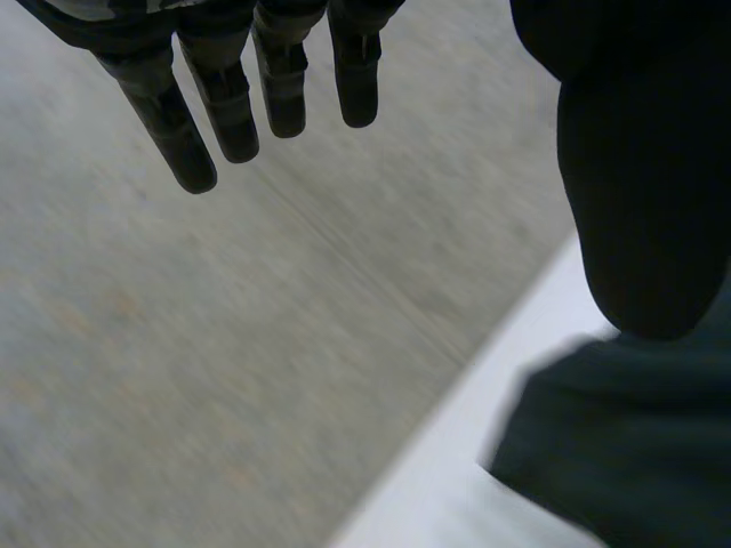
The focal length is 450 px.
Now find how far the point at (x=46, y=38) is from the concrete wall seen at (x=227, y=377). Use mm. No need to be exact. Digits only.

494

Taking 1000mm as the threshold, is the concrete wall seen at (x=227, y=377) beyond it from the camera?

No.

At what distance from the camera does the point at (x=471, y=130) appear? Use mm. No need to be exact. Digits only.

690

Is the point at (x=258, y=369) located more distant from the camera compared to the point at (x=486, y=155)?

No.

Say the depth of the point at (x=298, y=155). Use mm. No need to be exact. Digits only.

626

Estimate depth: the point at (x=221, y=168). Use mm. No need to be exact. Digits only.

602

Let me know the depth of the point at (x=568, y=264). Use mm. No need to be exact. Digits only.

648

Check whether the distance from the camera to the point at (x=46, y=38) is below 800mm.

Yes.

